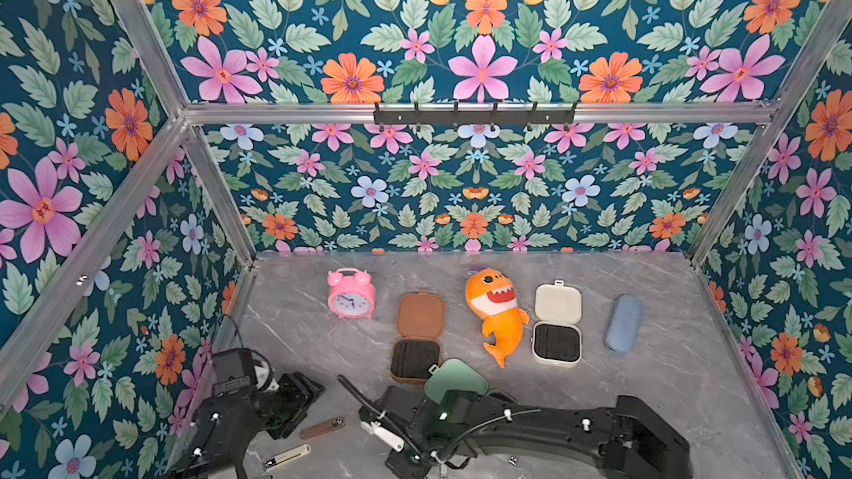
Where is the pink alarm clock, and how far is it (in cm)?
(352, 292), 104.2 cm
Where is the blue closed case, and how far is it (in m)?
(626, 313), 1.088 m
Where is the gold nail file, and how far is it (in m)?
(276, 461), 0.878 m
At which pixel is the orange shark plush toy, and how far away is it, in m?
(491, 296), 1.031 m
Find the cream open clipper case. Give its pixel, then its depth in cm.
(557, 328), 106.3 cm
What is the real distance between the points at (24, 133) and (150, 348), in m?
0.411
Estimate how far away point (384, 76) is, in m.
0.907
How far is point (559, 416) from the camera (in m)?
0.547
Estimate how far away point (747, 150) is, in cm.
102.0
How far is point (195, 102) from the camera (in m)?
0.942
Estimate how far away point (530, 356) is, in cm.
102.8
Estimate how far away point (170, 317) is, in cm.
95.7
